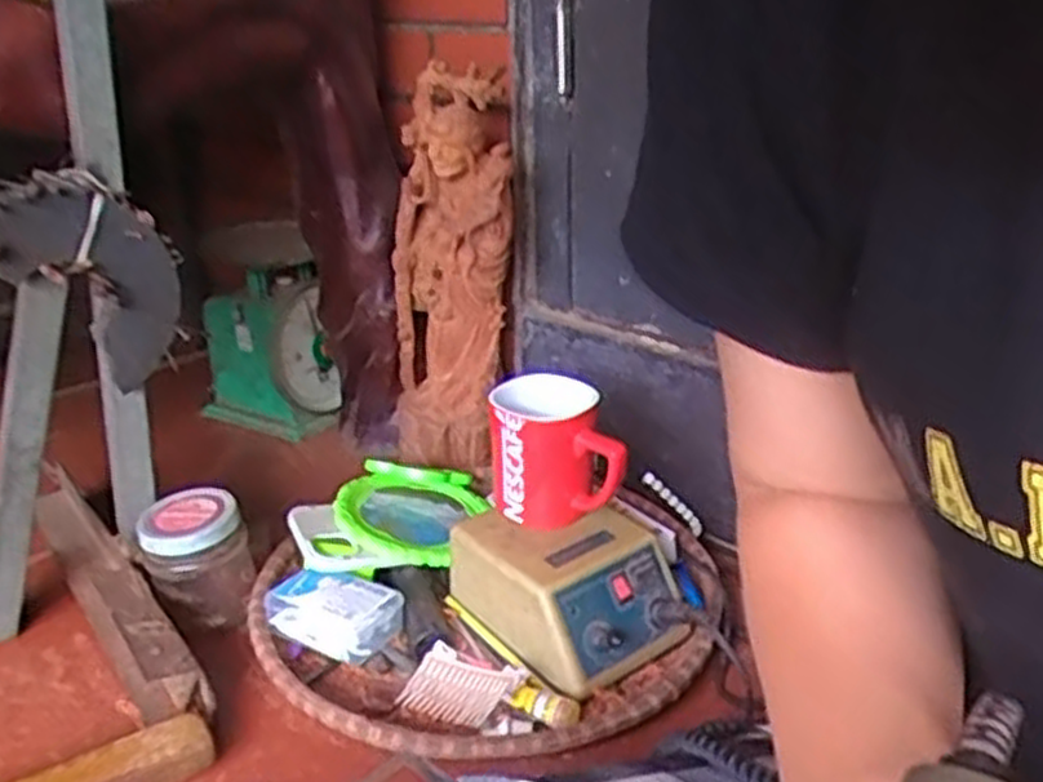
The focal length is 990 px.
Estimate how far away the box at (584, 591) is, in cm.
70.6
